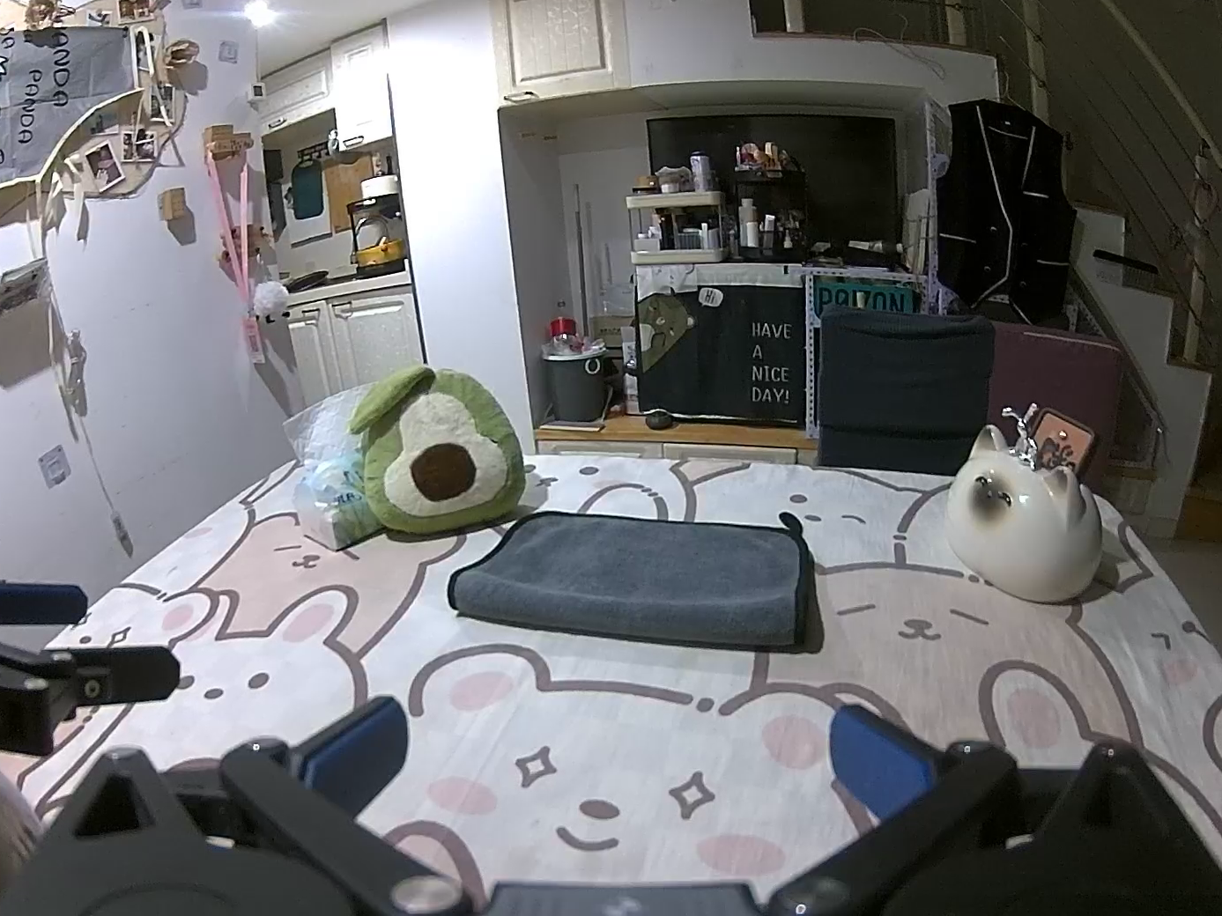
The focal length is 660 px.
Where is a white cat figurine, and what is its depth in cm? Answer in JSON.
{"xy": [1025, 528], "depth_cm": 49.1}
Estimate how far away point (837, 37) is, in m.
1.474
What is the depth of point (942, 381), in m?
1.232
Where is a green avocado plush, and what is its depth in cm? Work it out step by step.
Pixel: (437, 440)
Edges: (365, 465), (513, 429)
Span in the image = √((513 - 365)² + (465 - 429)²) = 152 px
Actual span ≈ 17.0 cm
Distance from the camera = focal length · actual span / span in the image = 660 · 17.0 / 152 = 73.8 cm
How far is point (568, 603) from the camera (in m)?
0.534
